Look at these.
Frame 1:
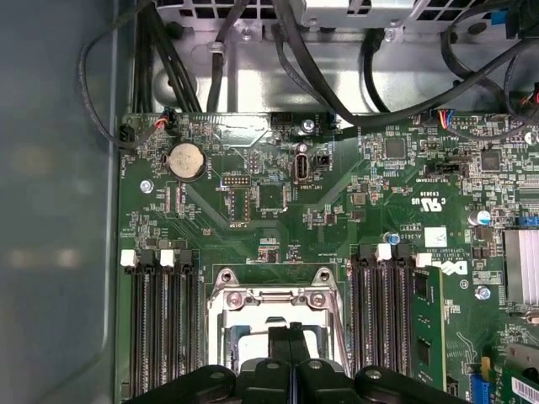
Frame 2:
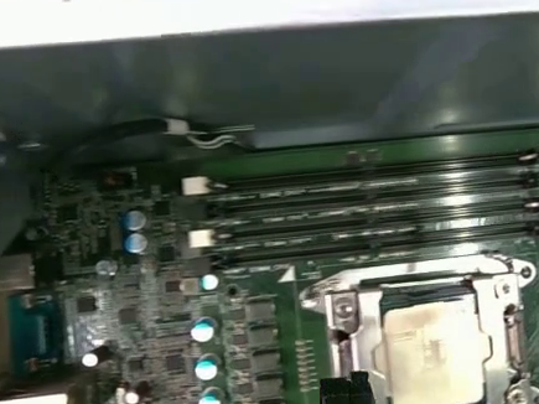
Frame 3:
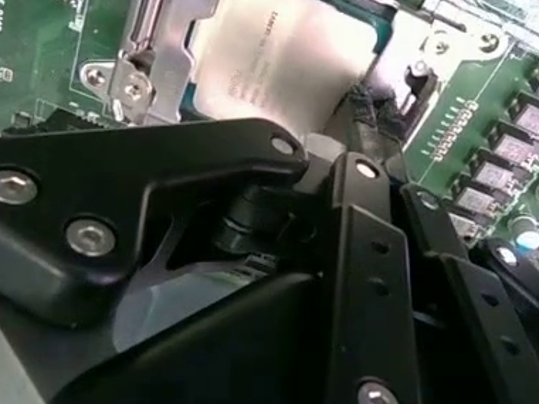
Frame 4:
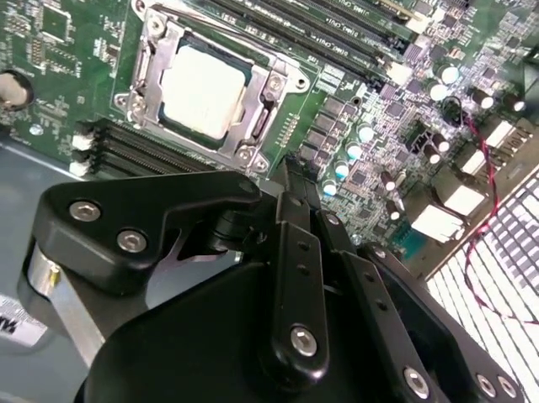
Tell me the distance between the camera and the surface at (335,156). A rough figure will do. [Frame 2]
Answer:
The range from the camera to the surface at (335,156) is 21 cm.
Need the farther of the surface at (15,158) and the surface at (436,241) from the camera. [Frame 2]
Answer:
From the camera's viewpoint, the farther of the surface at (15,158) and the surface at (436,241) is the surface at (436,241).
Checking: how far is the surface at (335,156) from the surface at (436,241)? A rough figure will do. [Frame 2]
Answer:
The distance from the surface at (335,156) to the surface at (436,241) is 6 cm.
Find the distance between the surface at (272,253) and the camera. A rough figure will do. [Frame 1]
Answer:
Measured from the camera, the surface at (272,253) is 19 cm away.
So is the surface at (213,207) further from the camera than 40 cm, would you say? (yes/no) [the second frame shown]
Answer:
no
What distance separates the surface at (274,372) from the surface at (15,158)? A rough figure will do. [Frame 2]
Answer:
The straight-line distance between the surface at (274,372) and the surface at (15,158) is 12 cm.
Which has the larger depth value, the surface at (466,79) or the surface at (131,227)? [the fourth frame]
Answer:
Looking at the surface at (466,79) and the surface at (131,227), the one further back is the surface at (466,79).
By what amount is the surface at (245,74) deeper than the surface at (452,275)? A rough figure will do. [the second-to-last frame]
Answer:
Depth-wise, the surface at (245,74) exceeds the surface at (452,275) by 5 cm.
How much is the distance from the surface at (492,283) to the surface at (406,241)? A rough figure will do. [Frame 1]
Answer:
The surface at (492,283) and the surface at (406,241) are 6 cm apart.
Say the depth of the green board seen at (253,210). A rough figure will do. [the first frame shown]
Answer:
Looking through the camera, the green board seen at (253,210) is about 19 cm away.
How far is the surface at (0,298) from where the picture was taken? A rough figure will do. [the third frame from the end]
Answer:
From where the picture was taken, the surface at (0,298) is about 19 cm away.
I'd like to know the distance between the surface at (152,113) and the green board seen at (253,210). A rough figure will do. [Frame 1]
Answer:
The segment joining the surface at (152,113) and the green board seen at (253,210) has a length of 8 cm.
